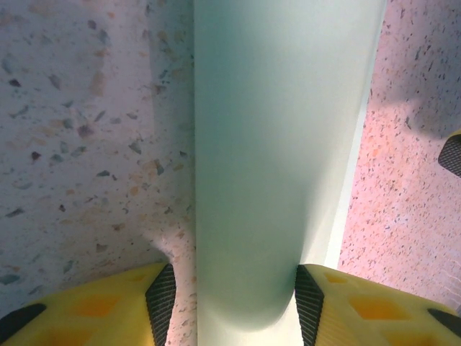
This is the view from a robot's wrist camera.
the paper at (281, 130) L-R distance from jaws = Right by 0.014 m.
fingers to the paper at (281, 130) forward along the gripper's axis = 0.014 m.
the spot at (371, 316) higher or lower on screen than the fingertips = Lower.
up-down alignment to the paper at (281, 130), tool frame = Up by 0.046 m.
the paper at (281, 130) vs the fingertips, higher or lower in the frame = Higher.
